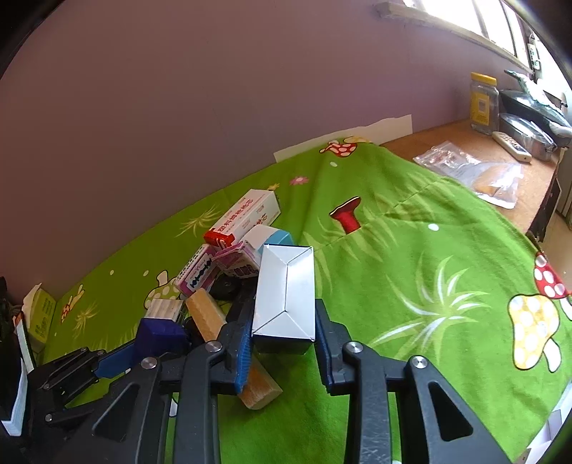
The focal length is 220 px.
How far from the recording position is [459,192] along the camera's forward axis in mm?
159

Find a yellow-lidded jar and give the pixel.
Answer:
(484, 104)

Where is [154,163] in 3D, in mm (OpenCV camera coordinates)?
(-184, -122, 267)

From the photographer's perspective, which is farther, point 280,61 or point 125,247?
point 125,247

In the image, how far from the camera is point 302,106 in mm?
285

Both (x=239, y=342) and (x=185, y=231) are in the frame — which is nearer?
(x=239, y=342)

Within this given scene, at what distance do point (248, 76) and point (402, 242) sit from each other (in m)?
0.281

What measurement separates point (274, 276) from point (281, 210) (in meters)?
0.138

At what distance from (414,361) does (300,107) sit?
337 mm

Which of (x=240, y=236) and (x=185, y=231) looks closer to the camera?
(x=240, y=236)

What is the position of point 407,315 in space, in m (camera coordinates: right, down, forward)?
(0.080, 0.043, 0.118)

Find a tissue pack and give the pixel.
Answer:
(43,314)

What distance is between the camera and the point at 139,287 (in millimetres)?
229

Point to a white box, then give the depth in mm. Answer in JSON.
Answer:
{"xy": [286, 296], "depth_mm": 100}

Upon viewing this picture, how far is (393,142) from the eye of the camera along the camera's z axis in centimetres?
35.5

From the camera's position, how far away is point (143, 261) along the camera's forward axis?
26.7cm

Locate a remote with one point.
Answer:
[511,146]

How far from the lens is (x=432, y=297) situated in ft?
0.387

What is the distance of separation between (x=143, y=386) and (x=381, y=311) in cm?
13.4

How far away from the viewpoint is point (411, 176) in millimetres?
198

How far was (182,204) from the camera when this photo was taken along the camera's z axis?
32.2 centimetres
